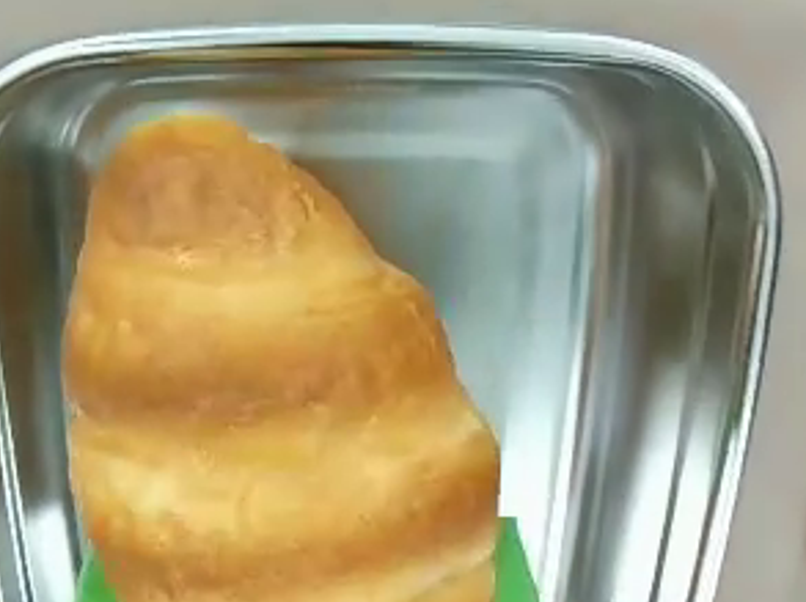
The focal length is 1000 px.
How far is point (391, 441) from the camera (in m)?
0.106
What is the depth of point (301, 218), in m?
0.109
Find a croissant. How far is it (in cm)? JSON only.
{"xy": [287, 454], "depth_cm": 10.4}
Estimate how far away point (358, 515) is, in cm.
10.3
